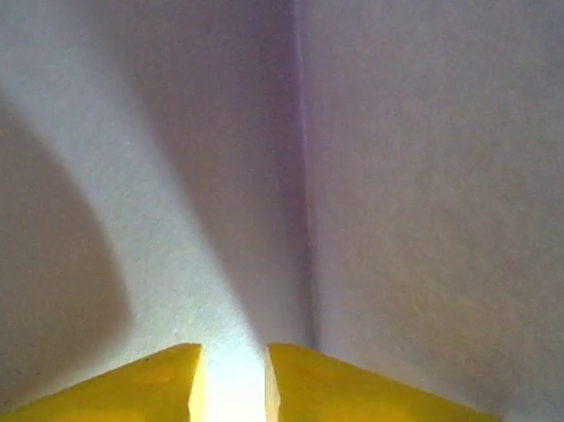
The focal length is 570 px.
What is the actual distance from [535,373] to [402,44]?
0.133 feet

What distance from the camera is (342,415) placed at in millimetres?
74

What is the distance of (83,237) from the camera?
0.068 metres

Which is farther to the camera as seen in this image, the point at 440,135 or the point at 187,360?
the point at 187,360

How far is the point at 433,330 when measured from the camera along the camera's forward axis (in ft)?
0.255

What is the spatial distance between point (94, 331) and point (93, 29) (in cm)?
4.0

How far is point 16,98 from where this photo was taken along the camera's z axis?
57 mm

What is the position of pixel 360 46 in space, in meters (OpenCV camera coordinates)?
(0.009, -0.020, 0.068)

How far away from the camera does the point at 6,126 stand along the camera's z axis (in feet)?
0.188

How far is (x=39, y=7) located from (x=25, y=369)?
0.044m

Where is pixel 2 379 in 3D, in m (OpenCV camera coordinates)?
(-0.034, 0.021, 0.068)

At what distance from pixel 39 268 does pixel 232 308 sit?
3.6 centimetres

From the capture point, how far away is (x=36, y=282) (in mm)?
67

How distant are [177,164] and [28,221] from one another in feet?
0.067

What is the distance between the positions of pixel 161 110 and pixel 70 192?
0.015 m

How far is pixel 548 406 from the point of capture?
0.070 meters

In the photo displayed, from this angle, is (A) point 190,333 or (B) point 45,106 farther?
(A) point 190,333

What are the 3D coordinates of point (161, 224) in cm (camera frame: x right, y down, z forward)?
(-1.6, 0.2, 7.6)

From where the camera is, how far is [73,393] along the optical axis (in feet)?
0.238

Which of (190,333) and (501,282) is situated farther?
(190,333)

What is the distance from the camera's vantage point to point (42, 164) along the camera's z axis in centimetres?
6.1
